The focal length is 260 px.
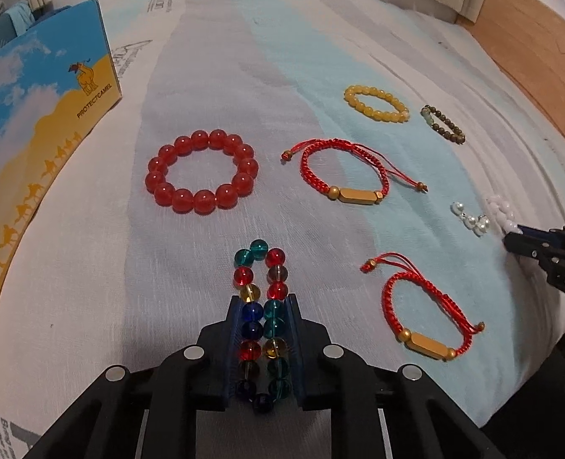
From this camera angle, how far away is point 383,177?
17.9cm

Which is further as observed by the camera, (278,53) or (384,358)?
(278,53)

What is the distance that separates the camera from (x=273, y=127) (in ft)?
0.633

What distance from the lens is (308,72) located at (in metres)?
0.266

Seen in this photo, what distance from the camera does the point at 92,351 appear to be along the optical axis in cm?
9.2

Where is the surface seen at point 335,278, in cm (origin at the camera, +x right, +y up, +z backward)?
(2.9, -2.6, -13.7)

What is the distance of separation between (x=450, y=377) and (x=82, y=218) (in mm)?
252

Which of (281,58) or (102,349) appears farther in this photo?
(281,58)

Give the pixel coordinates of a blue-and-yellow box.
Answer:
[13, 169]

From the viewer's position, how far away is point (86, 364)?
0.287 ft

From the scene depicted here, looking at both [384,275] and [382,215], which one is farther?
[382,215]

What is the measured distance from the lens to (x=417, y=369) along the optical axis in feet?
0.211

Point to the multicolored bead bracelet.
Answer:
(260, 304)

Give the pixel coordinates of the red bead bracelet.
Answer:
[202, 172]

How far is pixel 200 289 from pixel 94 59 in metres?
0.217

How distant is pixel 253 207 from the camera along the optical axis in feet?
0.498

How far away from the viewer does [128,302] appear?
11.0 cm

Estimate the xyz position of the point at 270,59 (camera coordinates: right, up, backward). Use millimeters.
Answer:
(-11, 216, -278)

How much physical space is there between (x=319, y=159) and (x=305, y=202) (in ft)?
0.133

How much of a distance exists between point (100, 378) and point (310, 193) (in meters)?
0.147
